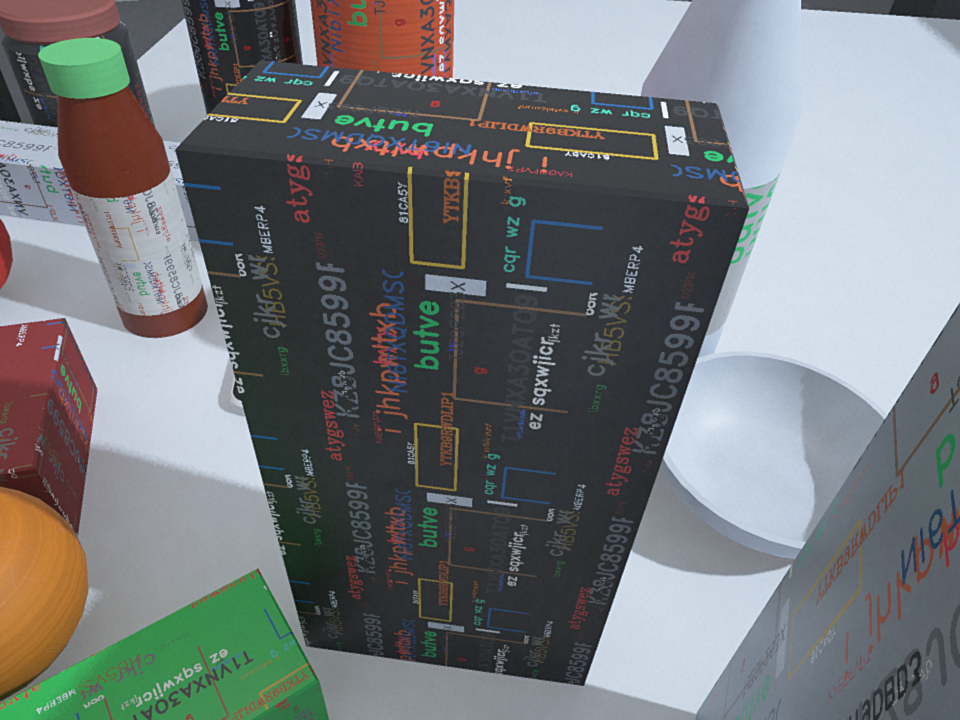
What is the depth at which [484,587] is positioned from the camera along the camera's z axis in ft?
0.675

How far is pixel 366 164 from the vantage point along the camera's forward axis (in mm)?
119

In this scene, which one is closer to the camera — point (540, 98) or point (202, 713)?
point (540, 98)

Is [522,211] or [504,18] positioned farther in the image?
[504,18]

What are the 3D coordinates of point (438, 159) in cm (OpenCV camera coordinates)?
(-0.7, -3.4, 12.1)

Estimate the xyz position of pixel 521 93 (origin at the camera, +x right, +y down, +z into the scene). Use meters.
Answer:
(0.008, -0.054, 0.143)

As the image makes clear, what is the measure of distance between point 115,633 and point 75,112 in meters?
0.203

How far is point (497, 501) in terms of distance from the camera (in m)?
0.177

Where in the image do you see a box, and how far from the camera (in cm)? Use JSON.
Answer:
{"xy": [459, 342], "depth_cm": 14.3}

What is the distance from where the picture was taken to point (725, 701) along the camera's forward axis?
20.0 centimetres

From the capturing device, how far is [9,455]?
0.247m

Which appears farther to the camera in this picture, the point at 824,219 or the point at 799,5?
the point at 824,219

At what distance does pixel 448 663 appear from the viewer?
0.795 ft

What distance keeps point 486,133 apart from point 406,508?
0.099 metres

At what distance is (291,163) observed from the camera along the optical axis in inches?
4.73

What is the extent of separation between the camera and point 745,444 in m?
0.321

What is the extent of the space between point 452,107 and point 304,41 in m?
0.616

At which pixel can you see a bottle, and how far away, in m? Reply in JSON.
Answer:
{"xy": [124, 189], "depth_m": 0.306}
